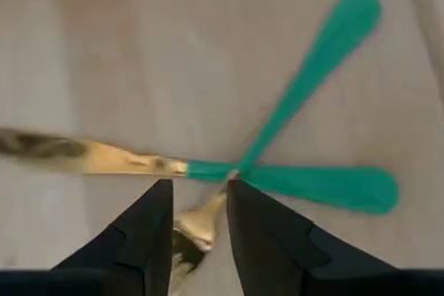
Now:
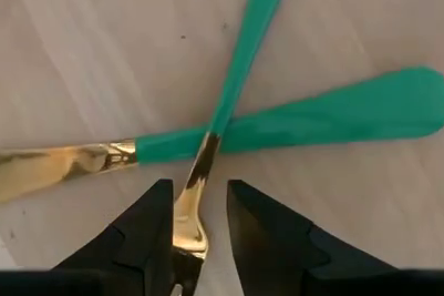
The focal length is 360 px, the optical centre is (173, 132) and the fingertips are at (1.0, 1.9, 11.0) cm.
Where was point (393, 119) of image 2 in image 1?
[356, 196]
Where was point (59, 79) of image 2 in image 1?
[152, 110]
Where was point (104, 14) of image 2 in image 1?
[189, 78]
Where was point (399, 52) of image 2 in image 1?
[371, 155]
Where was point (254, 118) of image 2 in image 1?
[268, 169]
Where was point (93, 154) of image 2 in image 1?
[161, 163]
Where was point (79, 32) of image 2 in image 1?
[172, 85]
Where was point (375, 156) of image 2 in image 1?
[340, 218]
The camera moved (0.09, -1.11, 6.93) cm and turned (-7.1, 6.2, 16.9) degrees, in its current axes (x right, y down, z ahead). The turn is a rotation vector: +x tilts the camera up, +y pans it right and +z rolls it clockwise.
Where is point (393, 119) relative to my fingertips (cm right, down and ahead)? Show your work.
Same point in image 1: (356, 196)
Lens distortion: small
Corrected for the turn = (356, 196) rotated by (7.1, -6.2, -16.9) degrees = (313, 102)
Disparity in x = 313 - 393 = -80 px
Pixels from centre = 313 - 173 = 140 px
Depth = (focal length * move right - pixels from centre * move ahead) / disparity = (360 * 0.09 - 140 * 6.93) / (-80) = (32.4 - 970.2) / (-80) = -937.8 / (-80) = 11.7 cm
Right of the camera = (x - centre x) * depth / focal length = (393 - 173) * 11.7 / 360 = 7.2 cm
Down from the camera = (y - centre y) * depth / focal length = (119 - 132) * 11.7 / 360 = -0.4 cm
From the fingertips = (right, down, depth) - fingertips = (7.2, -0.4, 11.7) - (1.0, 1.9, 11.0) = (6.2, -2.3, 0.7) cm
Would the fingertips close on that exact spot? no
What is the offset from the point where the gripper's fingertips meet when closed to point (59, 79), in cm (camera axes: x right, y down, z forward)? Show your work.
Same point in image 1: (152, 110)
Lens distortion: small
Corrected for the turn = (152, 110) rotated by (7.1, -6.2, -16.9) degrees = (100, 78)
Disparity in x = 100 - 59 = 41 px
Pixels from centre = 100 - 173 = -73 px
Depth = (focal length * move right - pixels from centre * move ahead) / disparity = (360 * 0.09 - (-73) * 6.93) / 41 = (32.4 - (-505.89)) / 41 = 538.29 / 41 = 13.1 cm
Right of the camera = (x - centre x) * depth / focal length = (59 - 173) * 13.1 / 360 = -4.1 cm
Down from the camera = (y - centre y) * depth / focal length = (79 - 132) * 13.1 / 360 = -1.9 cm
From the fingertips = (right, down, depth) - fingertips = (-4.1, -1.9, 13.1) - (1.0, 1.9, 11.0) = (-5.1, -3.8, 2.1) cm
Would the fingertips close on that exact spot? no
